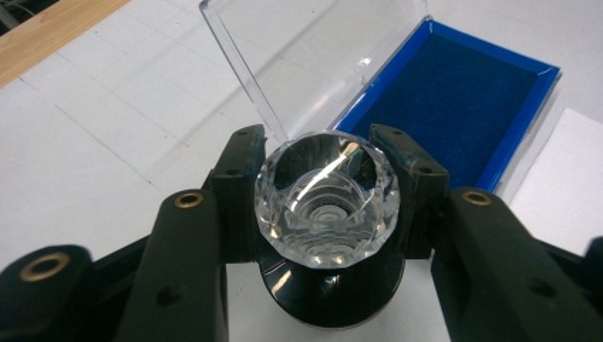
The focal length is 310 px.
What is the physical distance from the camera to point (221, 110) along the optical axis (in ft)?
0.651

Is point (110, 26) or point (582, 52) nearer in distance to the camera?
point (582, 52)

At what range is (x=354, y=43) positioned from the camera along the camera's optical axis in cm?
21.8

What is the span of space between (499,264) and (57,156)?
0.232 m

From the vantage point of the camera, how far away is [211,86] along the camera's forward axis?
209 mm

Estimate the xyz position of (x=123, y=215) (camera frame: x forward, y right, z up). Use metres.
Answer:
(0.168, -0.098, -0.024)

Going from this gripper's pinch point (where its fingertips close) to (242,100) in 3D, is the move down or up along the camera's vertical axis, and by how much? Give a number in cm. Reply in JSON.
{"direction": "up", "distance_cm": 4.2}

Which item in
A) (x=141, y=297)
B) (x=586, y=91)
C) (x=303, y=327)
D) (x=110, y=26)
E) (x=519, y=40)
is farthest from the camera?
(x=110, y=26)

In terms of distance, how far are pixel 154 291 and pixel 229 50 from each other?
204mm

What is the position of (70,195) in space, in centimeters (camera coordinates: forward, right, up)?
(17.6, -13.3, -1.4)

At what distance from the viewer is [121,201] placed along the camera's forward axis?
0.172 metres

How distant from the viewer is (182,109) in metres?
0.201

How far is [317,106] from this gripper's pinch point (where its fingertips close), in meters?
0.094

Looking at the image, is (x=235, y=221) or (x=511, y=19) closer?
(x=235, y=221)

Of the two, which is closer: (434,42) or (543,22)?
(434,42)

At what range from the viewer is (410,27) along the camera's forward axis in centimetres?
22.2

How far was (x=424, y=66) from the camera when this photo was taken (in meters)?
0.183

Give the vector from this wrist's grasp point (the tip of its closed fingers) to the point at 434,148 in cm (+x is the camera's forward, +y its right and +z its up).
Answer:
(5.0, 6.3, 0.7)

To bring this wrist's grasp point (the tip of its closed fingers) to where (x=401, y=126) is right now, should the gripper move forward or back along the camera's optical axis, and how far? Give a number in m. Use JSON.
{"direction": "forward", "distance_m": 0.057}

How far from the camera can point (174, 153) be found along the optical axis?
0.185 m

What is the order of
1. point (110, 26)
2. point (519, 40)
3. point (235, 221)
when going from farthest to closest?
1. point (110, 26)
2. point (519, 40)
3. point (235, 221)

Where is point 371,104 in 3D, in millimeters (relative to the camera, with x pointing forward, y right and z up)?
(172, 39, 37)

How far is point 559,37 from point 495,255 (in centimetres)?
22.8

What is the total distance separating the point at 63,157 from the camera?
189 millimetres

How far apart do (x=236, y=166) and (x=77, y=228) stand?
0.135 meters

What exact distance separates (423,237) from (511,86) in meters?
0.137
